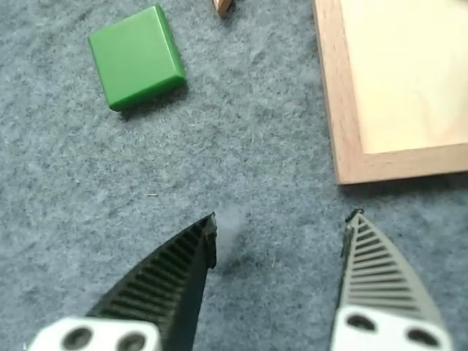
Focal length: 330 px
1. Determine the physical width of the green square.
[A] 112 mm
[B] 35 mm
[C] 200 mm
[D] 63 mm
B
